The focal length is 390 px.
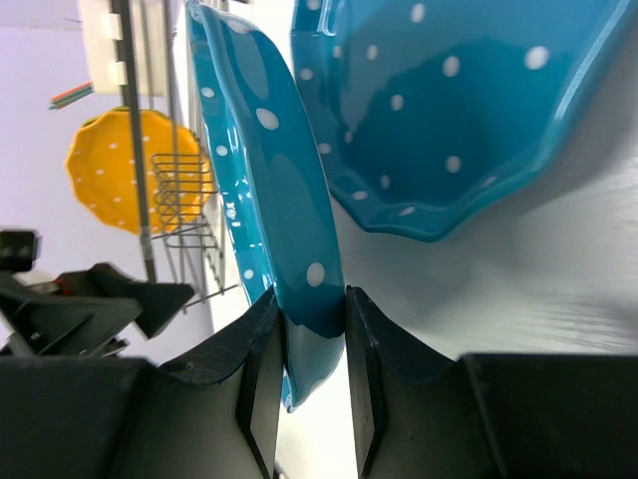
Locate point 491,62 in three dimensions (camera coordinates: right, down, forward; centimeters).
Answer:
(6.3, -6.3, 14.0)

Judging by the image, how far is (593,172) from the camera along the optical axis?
121mm

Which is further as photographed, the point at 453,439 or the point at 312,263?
the point at 312,263

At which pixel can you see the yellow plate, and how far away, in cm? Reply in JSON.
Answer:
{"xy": [125, 165], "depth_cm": 55.6}

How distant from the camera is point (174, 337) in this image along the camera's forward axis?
806 millimetres

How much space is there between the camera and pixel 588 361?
0.03m

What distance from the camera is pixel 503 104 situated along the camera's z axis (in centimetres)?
13.8

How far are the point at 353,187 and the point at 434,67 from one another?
0.250 feet

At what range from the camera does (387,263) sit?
22.7cm

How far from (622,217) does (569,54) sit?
0.167ft

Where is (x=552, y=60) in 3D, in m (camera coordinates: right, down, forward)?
(0.074, -0.055, 0.121)

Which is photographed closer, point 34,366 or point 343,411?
point 34,366

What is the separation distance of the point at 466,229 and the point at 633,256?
64 millimetres

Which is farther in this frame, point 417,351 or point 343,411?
point 343,411

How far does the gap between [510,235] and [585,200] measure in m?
0.03

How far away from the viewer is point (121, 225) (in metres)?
0.59

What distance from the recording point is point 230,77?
0.373 ft

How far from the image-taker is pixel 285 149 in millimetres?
117
